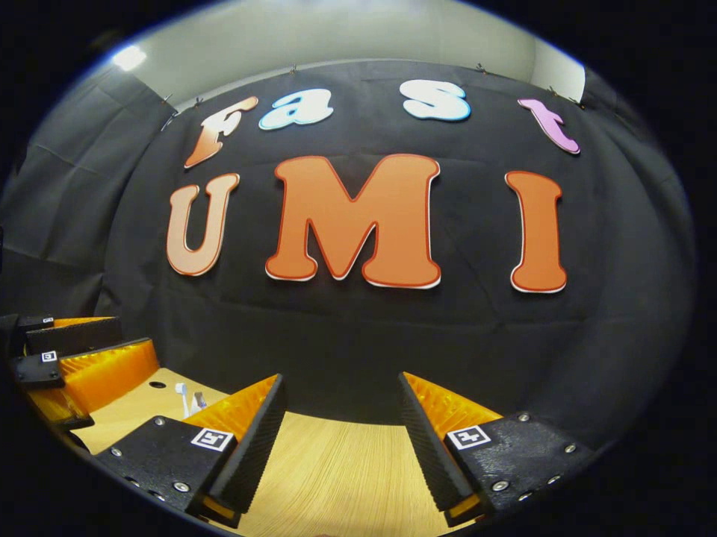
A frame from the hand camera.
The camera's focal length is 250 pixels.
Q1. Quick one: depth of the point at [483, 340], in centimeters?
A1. approximately 38.0 cm

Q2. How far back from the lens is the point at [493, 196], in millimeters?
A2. approximately 388 mm

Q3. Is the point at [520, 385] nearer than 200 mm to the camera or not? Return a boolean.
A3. false

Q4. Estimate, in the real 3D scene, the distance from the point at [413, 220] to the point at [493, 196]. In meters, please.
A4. approximately 0.167 m

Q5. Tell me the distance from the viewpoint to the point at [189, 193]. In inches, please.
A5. approximately 21.8 in

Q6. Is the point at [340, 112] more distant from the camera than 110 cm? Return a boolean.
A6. false

